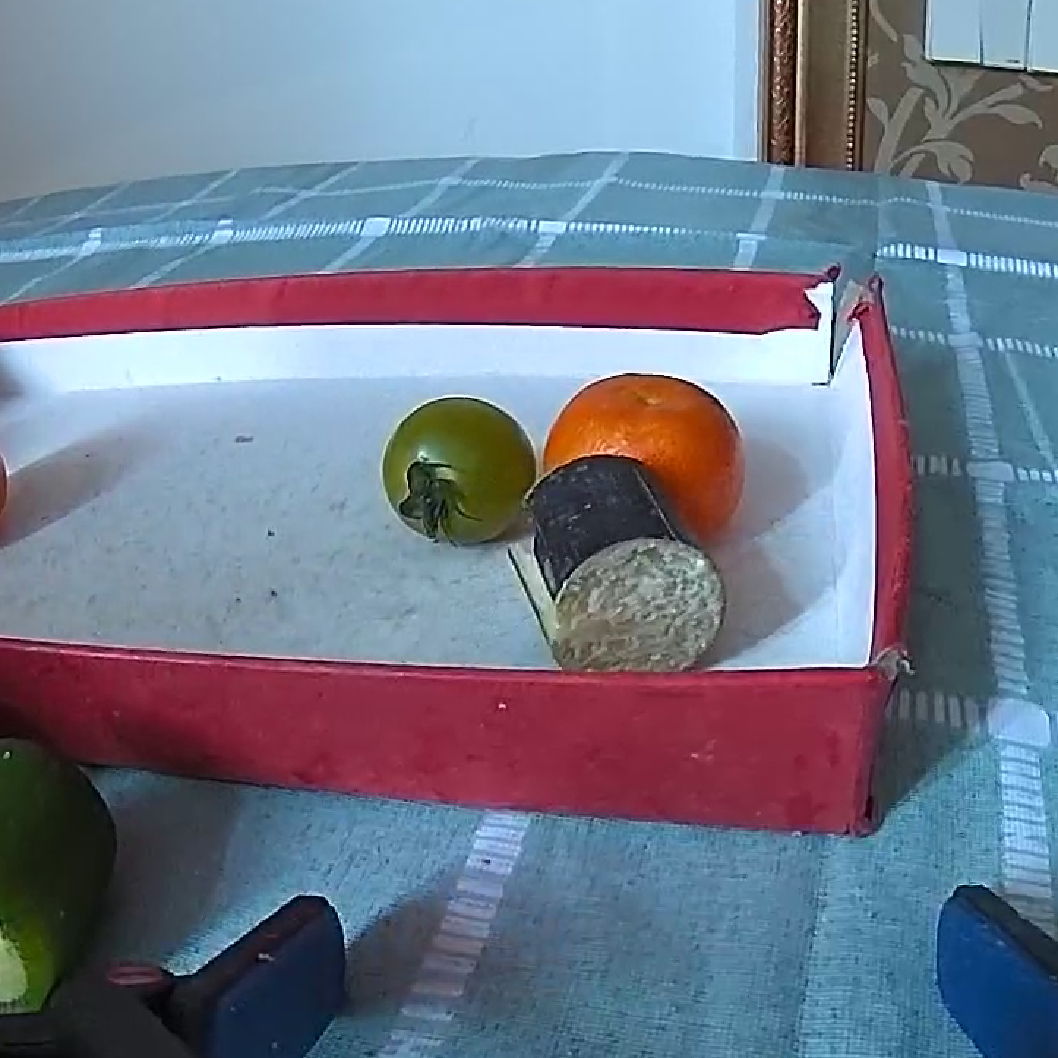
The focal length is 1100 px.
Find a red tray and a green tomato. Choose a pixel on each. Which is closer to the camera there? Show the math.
Red tray: at (420, 725), depth ≈ 17.1 cm
Green tomato: at (457, 469), depth ≈ 23.7 cm
Depths: 17.1 < 23.7
Closer: red tray
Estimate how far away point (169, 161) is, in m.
0.830
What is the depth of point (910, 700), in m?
0.209
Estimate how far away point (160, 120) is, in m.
0.808
